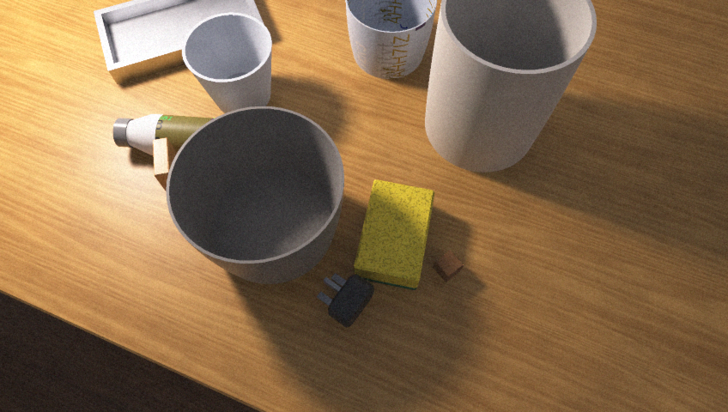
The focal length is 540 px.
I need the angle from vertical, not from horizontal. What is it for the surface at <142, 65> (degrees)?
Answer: 1°
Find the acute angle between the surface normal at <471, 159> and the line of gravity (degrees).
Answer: 87°
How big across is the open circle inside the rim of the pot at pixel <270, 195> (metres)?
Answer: 0.144 m
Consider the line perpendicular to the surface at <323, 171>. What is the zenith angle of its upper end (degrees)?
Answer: 81°
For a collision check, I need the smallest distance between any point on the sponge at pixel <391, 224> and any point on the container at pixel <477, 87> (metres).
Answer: 0.052 m
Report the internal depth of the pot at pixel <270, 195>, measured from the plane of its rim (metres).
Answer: 0.090 m
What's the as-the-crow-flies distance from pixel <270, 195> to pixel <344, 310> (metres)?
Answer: 0.148 m
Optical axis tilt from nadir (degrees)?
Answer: 25°
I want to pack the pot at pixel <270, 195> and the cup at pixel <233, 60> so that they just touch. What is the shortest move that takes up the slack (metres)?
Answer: 0.049 m
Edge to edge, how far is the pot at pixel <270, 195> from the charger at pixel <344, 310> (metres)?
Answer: 0.017 m
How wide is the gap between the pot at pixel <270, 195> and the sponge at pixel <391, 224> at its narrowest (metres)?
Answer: 0.024 m
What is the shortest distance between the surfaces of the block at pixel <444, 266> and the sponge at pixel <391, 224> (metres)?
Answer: 0.012 m
